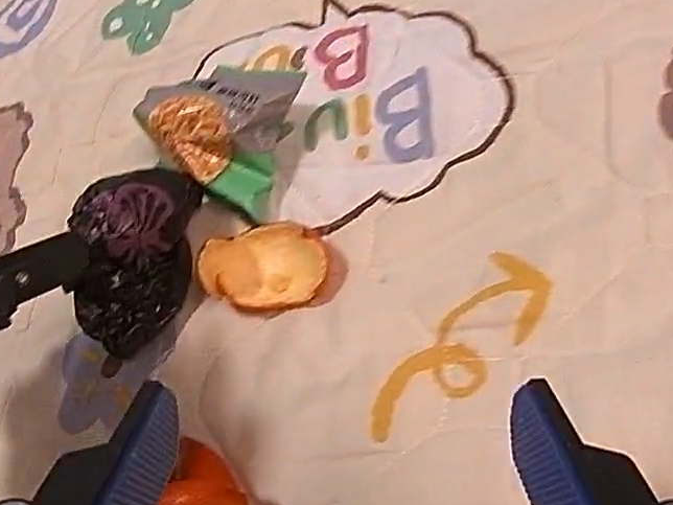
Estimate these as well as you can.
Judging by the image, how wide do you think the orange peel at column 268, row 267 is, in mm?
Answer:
39 mm.
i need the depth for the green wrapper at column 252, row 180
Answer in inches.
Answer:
12 in.
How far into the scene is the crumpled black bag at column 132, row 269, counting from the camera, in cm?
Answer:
28 cm.
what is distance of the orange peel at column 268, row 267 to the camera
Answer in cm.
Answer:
28 cm.
